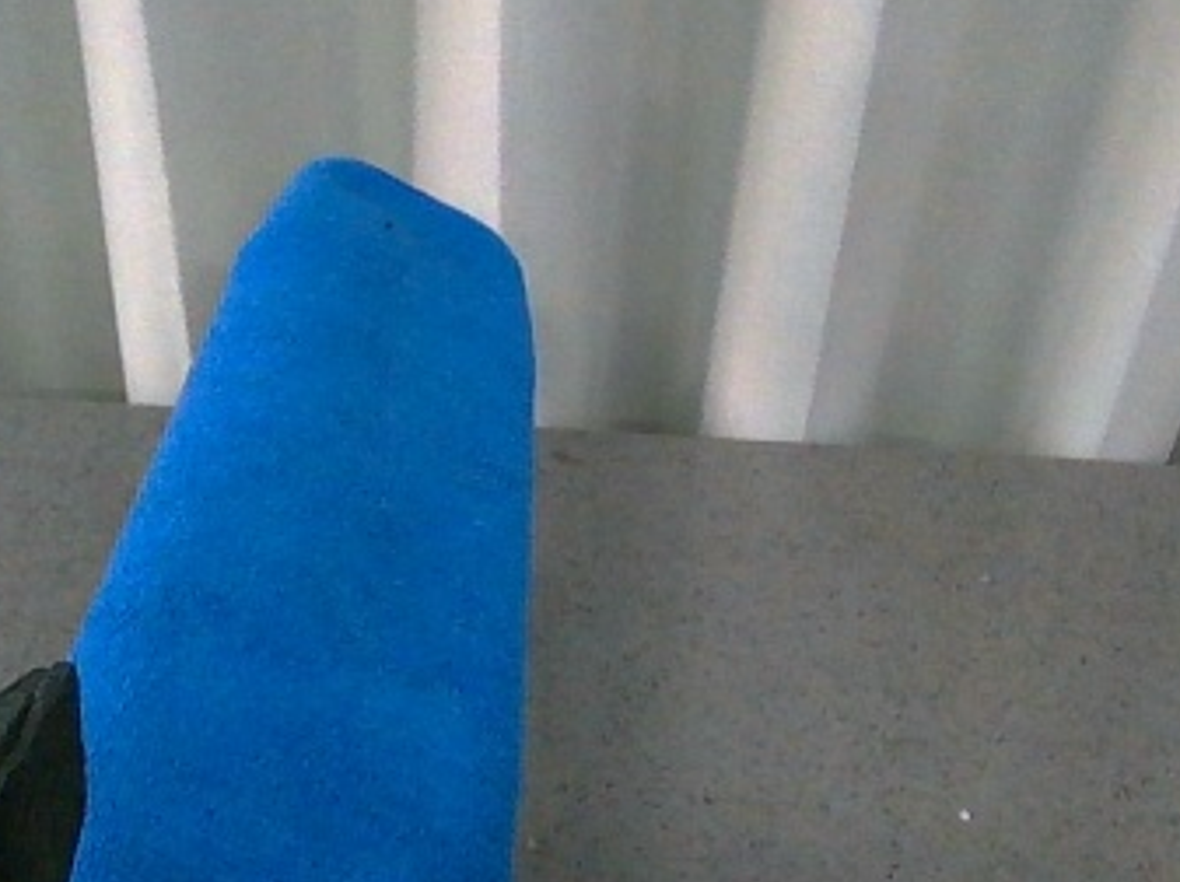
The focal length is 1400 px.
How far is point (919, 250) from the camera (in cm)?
65.8
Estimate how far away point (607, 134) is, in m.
0.623
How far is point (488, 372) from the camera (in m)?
0.455
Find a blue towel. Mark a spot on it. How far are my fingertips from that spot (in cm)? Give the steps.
Where the fingertips would meet: pixel (630, 728), depth ≈ 10.2 cm
Blue towel: pixel (302, 638), depth ≈ 32.9 cm
Ahead = object depth - fingertip depth = 32.9 - 10.2 = 22.7 cm
Right of the fingertips ≈ -5.7 cm
Down from the fingertips ≈ 2.7 cm
Total distance = √(ahead² + right² + down²) = √(22.7² + (-5.7)² + 2.7²) = 23.6 cm
